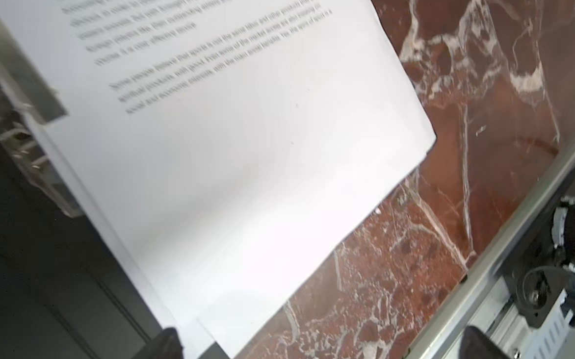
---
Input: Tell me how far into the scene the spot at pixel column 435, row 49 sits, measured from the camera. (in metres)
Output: 0.266
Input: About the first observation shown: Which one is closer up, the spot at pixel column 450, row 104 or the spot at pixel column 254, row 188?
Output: spot at pixel column 254, row 188
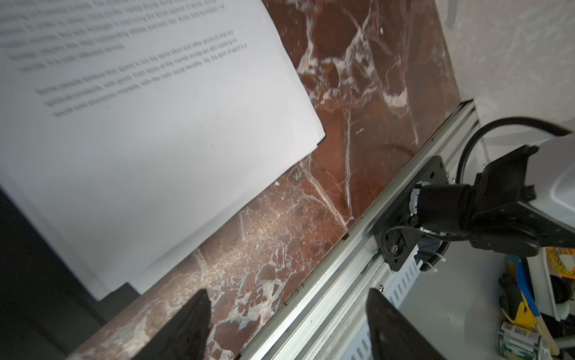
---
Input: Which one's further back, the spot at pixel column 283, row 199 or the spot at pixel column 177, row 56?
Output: spot at pixel column 283, row 199
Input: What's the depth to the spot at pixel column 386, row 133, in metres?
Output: 0.300
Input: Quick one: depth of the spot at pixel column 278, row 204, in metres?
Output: 0.204
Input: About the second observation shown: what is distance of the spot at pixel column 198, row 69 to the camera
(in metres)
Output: 0.168
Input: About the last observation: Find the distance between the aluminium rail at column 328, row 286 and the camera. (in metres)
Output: 0.234
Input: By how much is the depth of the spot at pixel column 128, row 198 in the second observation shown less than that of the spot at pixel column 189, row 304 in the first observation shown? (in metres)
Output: 0.044
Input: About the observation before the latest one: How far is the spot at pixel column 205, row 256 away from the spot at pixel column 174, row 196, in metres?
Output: 0.035
